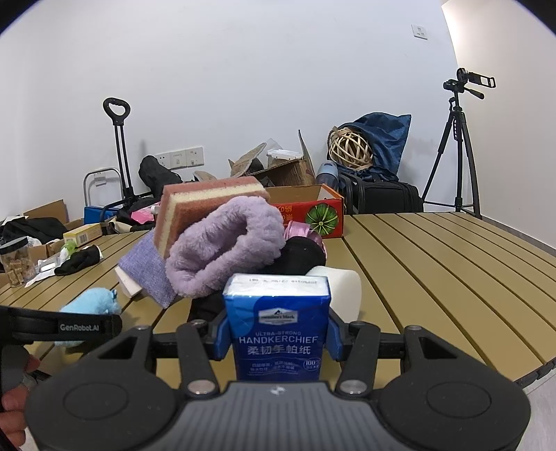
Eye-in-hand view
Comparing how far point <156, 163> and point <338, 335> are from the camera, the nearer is point <338, 335>.
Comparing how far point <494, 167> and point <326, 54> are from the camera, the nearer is point <326, 54>.
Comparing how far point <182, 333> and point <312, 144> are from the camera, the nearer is point <182, 333>.
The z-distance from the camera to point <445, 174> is 112.8 cm.
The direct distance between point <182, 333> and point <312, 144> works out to 118.3 cm.
